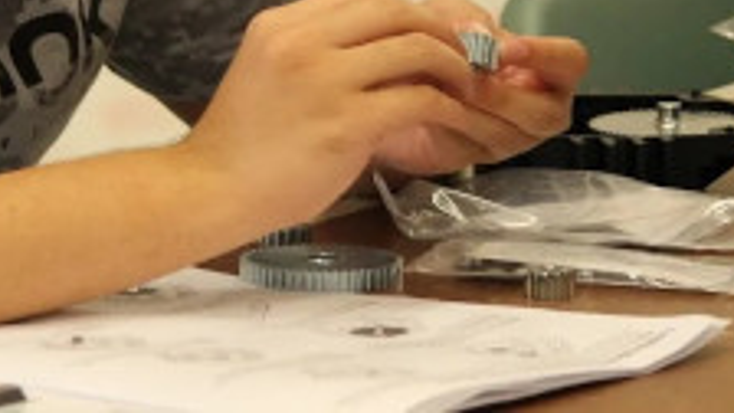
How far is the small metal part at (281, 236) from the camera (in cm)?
168.0
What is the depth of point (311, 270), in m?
1.60
